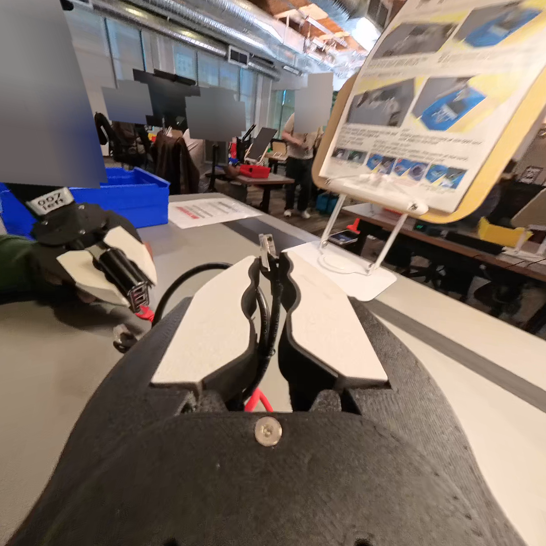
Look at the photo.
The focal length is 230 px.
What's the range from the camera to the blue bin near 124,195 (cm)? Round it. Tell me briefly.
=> About 49 cm.
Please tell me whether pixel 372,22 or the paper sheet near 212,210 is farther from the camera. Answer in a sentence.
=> Pixel 372,22 is more distant.
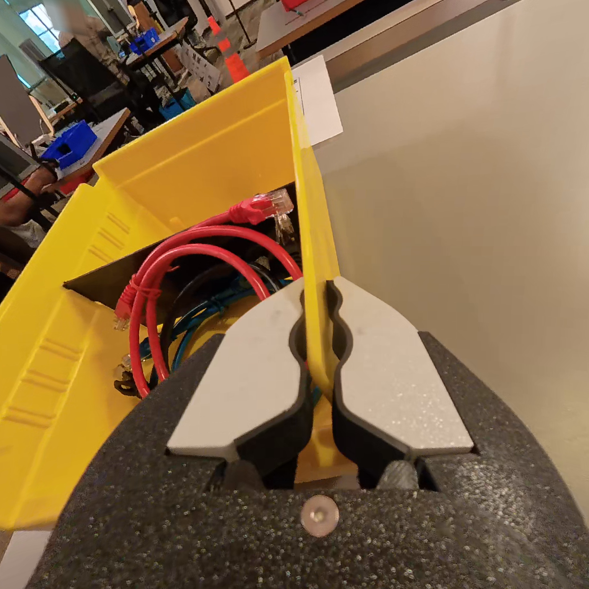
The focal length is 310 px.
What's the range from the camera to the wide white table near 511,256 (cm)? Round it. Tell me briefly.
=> About 18 cm.
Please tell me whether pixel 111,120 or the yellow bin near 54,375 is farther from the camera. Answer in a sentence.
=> Pixel 111,120 is more distant.
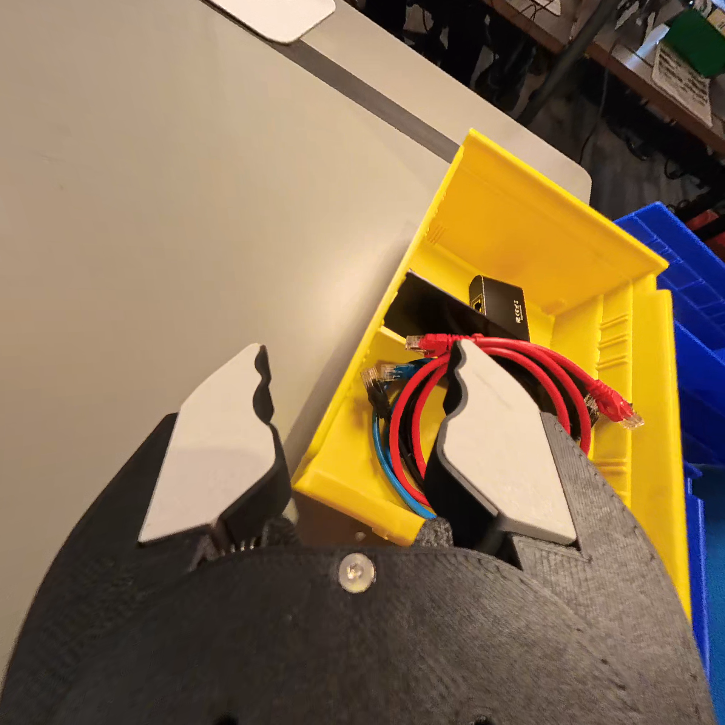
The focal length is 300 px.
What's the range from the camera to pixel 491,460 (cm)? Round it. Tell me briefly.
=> About 7 cm.
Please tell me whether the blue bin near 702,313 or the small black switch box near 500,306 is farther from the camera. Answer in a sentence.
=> The blue bin is more distant.
